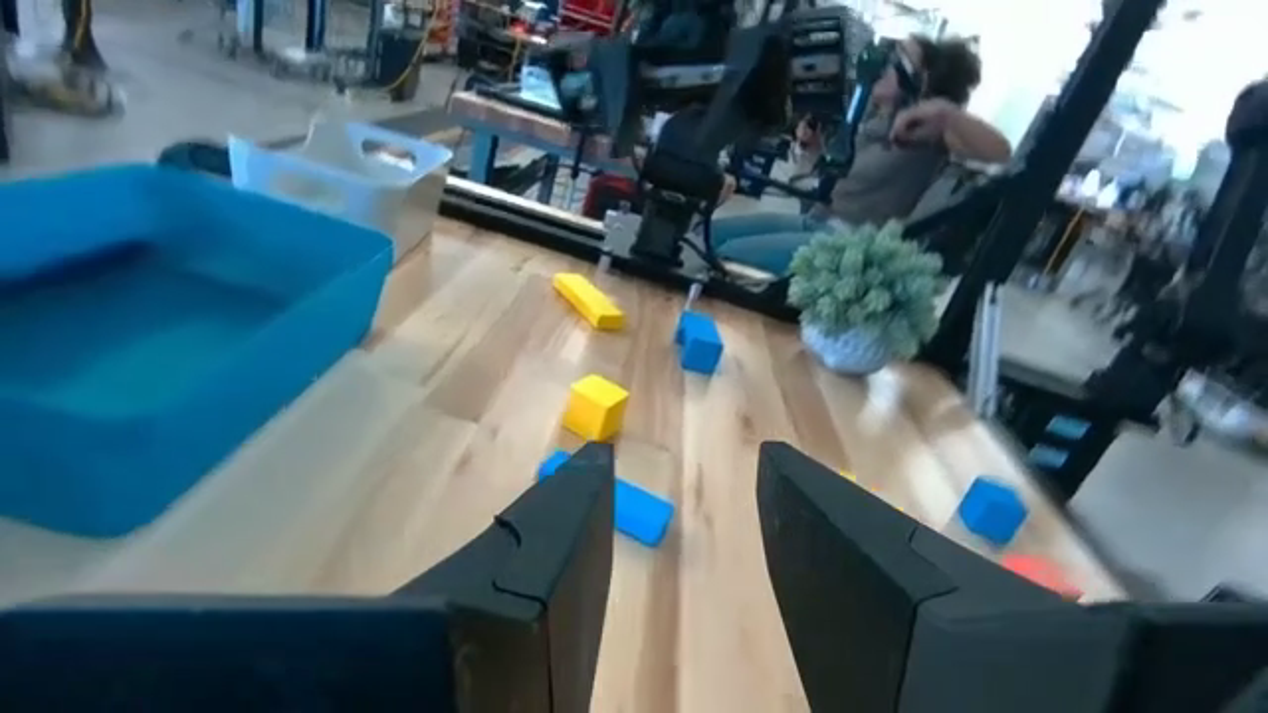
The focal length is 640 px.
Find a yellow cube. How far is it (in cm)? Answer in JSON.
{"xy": [597, 399], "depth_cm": 41.1}
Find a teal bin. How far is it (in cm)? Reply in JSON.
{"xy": [191, 290], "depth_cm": 42.8}
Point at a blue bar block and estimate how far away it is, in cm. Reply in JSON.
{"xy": [698, 337], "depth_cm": 54.4}
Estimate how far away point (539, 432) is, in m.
0.405
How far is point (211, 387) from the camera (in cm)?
26.6
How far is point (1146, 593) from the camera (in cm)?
44.8
